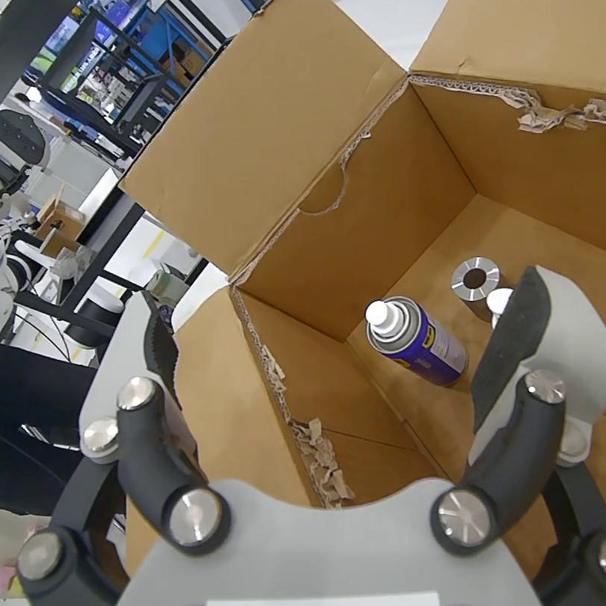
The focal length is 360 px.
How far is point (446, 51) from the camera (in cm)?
26.1
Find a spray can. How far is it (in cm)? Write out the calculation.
Position in the image: (416, 340)
Edges: (399, 364), (430, 317)
Span in the image = sqrt((430 - 399)**2 + (364 - 317)**2) = 56 px
Physical span ~ 3.9 cm
Depth = focal length * physical span / span in the image = 360 * 3.9 / 56 = 25.1 cm
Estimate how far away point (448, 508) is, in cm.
6.0
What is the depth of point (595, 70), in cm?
17.7
